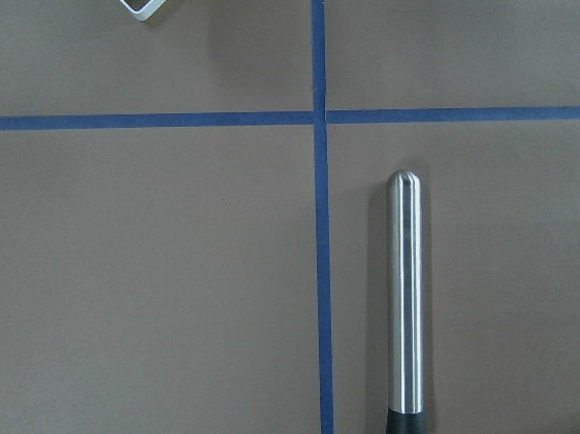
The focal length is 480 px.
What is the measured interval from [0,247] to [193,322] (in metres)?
0.150

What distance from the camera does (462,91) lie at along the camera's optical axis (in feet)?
1.178

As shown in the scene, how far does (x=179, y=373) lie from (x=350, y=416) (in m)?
0.132

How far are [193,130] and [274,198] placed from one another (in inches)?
3.03

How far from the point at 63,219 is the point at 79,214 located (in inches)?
0.48

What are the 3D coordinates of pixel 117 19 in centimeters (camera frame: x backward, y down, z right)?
(-34.6, -14.3, -12.5)

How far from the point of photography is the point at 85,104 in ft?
1.137

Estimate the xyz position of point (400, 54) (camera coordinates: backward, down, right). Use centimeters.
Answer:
(-35.6, -12.1, 8.2)

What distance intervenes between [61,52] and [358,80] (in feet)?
0.711

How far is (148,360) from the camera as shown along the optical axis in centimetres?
35.3

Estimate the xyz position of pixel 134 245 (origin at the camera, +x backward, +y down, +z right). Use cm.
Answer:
(-35.1, 2.1, -11.4)

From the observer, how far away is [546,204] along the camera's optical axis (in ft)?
1.195

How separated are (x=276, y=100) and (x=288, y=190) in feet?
0.218

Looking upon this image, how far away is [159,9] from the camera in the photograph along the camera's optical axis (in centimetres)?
34.8

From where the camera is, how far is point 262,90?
0.352 meters

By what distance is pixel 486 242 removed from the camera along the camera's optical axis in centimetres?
36.3

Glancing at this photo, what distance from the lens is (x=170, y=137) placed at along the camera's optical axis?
35.0 centimetres

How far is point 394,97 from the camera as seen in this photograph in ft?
1.171
